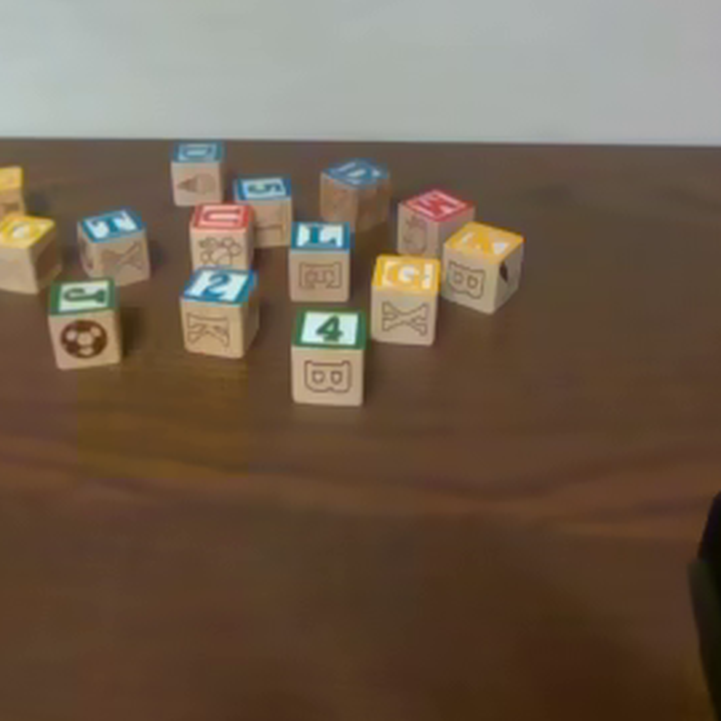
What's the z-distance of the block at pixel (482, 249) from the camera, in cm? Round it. 42
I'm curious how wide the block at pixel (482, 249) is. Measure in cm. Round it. 4
